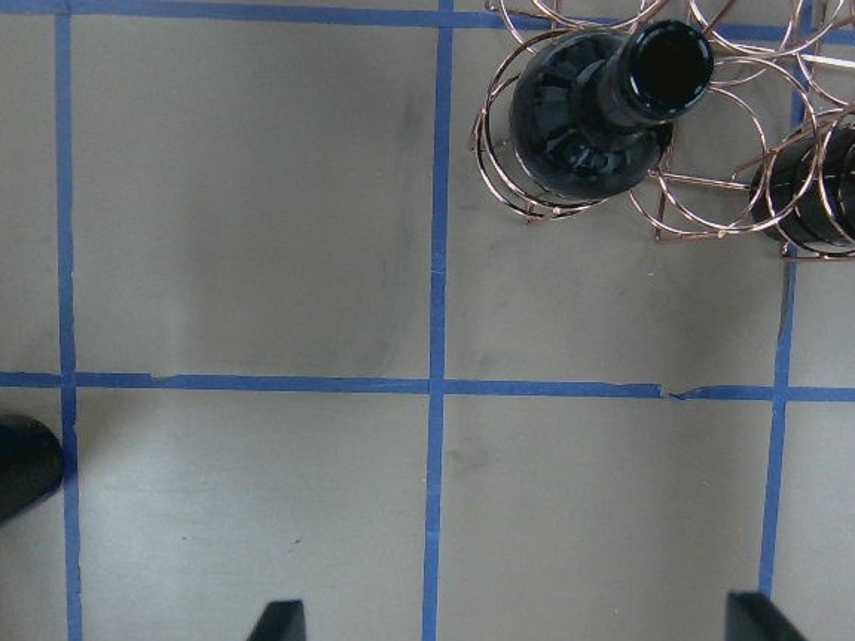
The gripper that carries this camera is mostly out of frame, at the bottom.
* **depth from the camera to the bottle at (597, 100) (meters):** 0.245
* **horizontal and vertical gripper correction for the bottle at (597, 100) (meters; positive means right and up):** (0.037, 0.142)
